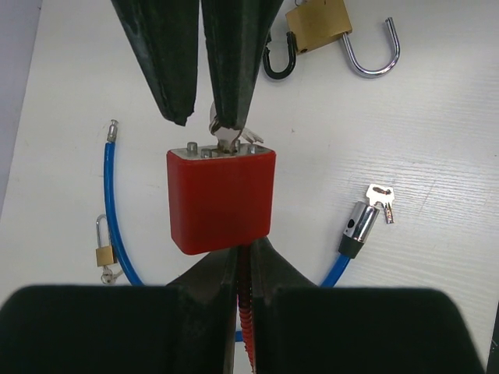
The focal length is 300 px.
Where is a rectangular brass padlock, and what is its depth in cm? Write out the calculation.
Pixel: (104, 255)
Opposite edges: (101, 247), (107, 265)
Span in pixels = sqrt((107 - 101)^2 + (265 - 247)^2) = 19 px
Real span ≈ 2.8 cm
Distance = focal length * real span / span in pixels = 300 * 2.8 / 19 = 44.2 cm
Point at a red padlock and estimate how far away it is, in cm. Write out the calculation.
Pixel: (221, 191)
Opposite edges: (168, 198), (271, 198)
Span in pixels = 271 - 168 = 103 px
Real span ≈ 3.3 cm
Distance = focal length * real span / span in pixels = 300 * 3.3 / 103 = 9.6 cm
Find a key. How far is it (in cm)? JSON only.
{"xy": [378, 194], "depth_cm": 33.4}
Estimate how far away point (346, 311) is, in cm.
3.2
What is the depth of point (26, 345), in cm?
3.0
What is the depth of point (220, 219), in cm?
9.5
